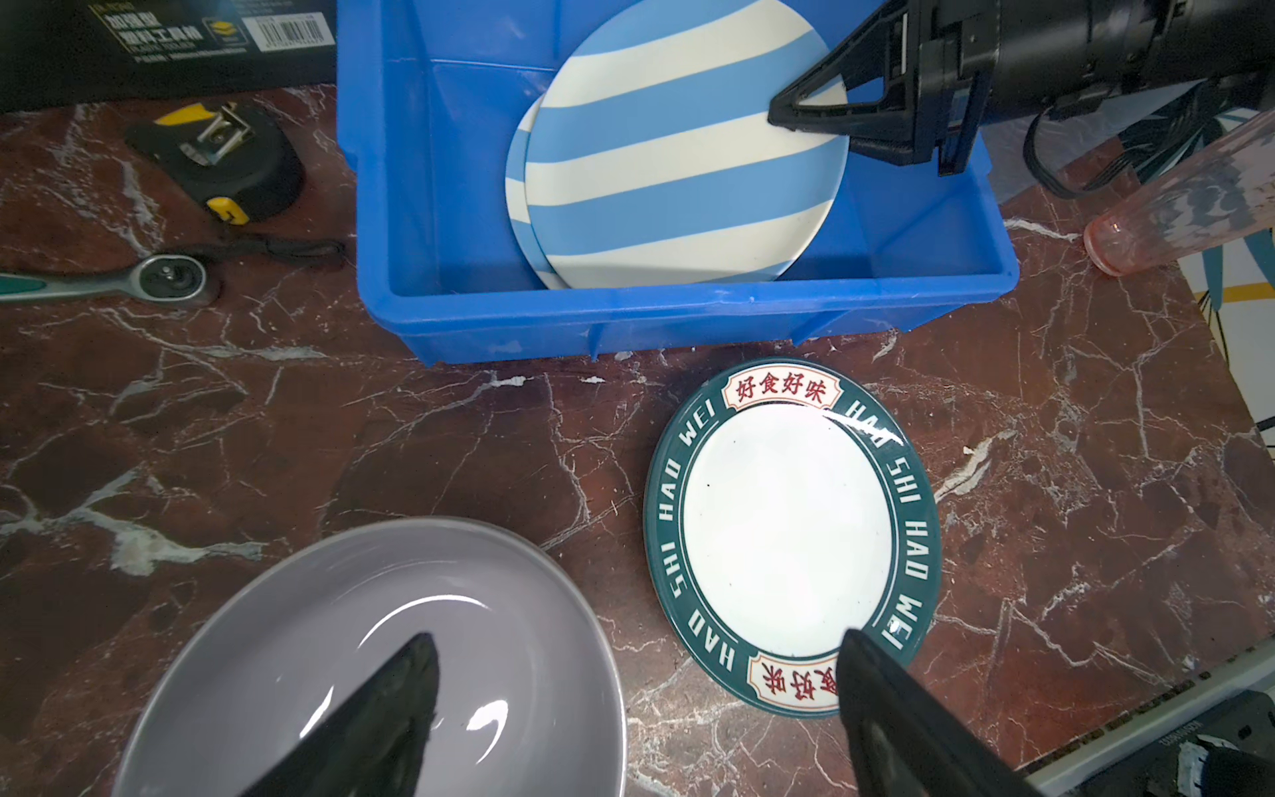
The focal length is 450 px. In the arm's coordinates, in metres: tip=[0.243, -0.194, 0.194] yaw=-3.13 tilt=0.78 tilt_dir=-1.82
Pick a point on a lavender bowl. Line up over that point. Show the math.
Lavender bowl: at (386, 621)
Spot straight below the gripper: (556, 577)
Error right in the image ≈ -0.088 m
Error up in the image ≈ -0.017 m
Image right, in the arm's axes = (cos(yaw), sin(yaw)) = (cos(-3.13), sin(-3.13)) = (-1.000, -0.012)
Image up, in the arm's axes = (-sin(yaw), cos(yaw)) = (0.012, -1.000)
Move = error right · image right + error up · image up = -0.088 · (-1.000, -0.012) + (-0.017) · (0.012, -1.000) = (0.088, 0.018) m
Goal = tip + move = (0.243, -0.194) + (0.088, 0.018) = (0.331, -0.176) m
Distance to move = √(0.088² + 0.018²) = 0.090 m
Lined up to begin with (within 0.02 m)? 0.090 ≥ 0.02, so no
